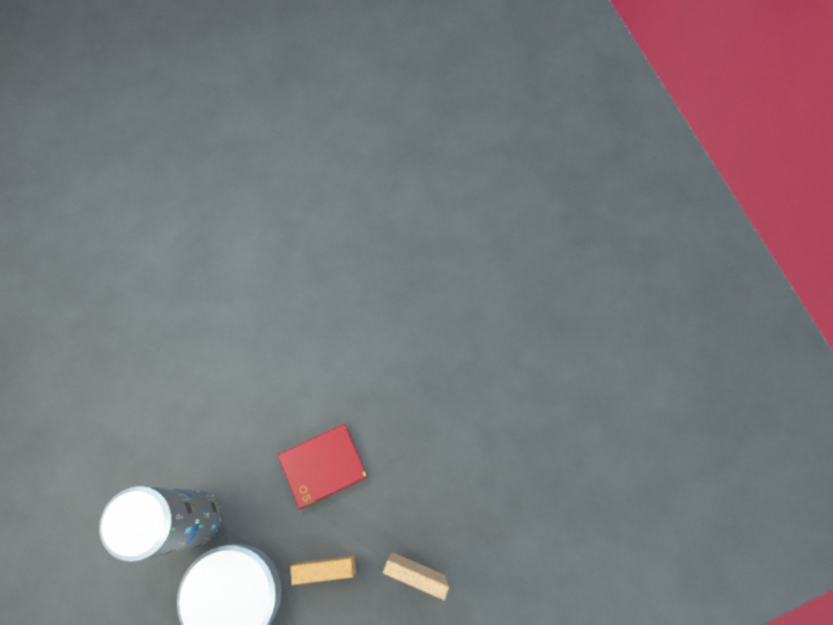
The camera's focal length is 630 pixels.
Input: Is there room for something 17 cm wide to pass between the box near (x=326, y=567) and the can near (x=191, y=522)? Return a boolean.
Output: false
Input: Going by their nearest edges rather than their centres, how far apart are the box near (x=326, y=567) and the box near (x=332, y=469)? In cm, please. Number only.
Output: 5
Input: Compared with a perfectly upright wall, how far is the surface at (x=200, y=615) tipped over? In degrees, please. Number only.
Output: 90
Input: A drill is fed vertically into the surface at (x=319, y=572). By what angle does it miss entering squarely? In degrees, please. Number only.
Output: 0
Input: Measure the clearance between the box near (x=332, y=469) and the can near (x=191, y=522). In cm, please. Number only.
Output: 7
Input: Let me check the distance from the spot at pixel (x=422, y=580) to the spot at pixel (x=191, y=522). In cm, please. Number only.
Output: 19
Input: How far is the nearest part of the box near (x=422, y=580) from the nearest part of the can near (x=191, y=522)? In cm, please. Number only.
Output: 16
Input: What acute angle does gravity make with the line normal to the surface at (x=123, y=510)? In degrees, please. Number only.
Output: 0
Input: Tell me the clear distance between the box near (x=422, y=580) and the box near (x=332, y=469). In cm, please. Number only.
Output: 7
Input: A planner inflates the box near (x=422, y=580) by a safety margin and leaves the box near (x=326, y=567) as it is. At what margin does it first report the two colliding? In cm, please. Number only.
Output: 3
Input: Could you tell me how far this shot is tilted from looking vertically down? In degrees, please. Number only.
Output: 17
